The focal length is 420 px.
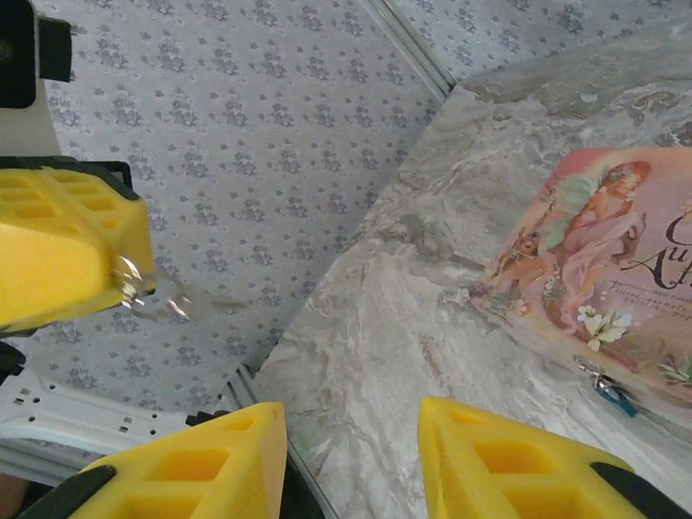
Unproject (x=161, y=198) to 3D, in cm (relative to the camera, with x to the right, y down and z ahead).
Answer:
(-31.8, -10.5, 72.0)

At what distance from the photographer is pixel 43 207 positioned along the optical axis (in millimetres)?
131

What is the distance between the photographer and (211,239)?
769 mm

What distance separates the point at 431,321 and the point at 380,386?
0.10 metres

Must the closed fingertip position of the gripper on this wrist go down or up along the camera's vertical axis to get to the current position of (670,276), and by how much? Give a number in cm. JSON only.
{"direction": "up", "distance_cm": 2.5}

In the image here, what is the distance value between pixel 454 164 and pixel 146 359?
0.64 meters

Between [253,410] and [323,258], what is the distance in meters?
0.80

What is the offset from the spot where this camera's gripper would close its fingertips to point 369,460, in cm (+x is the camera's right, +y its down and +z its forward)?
(2.3, 18.9, 37.7)

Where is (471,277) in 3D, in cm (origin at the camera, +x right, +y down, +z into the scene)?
(15.3, 2.1, 51.9)

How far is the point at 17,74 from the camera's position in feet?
0.52

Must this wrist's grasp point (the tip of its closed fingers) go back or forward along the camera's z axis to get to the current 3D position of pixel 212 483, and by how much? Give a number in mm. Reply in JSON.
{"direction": "back", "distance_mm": 33}

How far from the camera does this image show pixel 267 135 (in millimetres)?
783

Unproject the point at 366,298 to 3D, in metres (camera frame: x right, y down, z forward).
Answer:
(0.029, 0.060, 0.656)

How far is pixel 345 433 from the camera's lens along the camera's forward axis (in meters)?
0.52

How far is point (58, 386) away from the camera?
450mm

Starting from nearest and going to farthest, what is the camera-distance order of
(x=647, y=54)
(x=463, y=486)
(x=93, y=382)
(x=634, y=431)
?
(x=463, y=486), (x=634, y=431), (x=647, y=54), (x=93, y=382)

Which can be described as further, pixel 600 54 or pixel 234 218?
pixel 234 218

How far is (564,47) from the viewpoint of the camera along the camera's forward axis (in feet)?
2.20

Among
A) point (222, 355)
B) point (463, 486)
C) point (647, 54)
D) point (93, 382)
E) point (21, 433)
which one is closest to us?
point (463, 486)

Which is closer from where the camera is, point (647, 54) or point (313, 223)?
point (647, 54)

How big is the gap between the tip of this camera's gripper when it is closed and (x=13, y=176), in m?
0.14

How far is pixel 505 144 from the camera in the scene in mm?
625

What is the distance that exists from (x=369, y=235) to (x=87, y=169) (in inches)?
24.14

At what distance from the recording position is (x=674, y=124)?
43.5cm

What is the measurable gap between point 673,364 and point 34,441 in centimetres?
83.8

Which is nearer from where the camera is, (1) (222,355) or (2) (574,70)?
(2) (574,70)

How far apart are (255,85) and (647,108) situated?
0.60 meters
